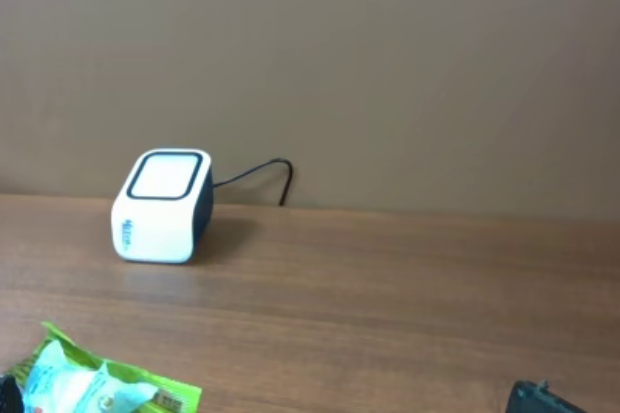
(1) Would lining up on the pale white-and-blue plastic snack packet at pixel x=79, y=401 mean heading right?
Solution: No
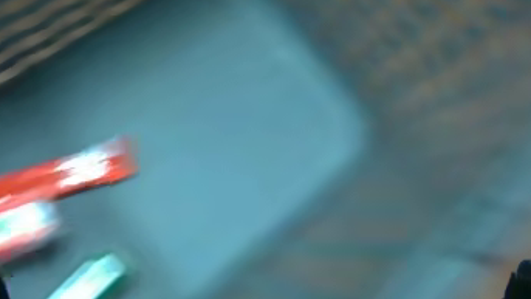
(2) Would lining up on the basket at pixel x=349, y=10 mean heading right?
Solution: Yes
